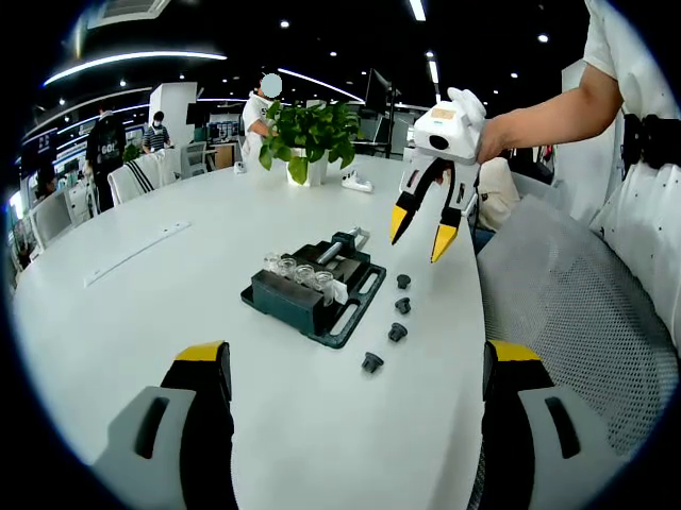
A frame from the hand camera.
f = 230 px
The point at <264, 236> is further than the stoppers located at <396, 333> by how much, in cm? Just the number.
18.1
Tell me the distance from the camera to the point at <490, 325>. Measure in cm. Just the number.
25.6
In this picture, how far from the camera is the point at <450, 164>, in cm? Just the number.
25.4
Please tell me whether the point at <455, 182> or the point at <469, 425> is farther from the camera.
point at <455, 182>
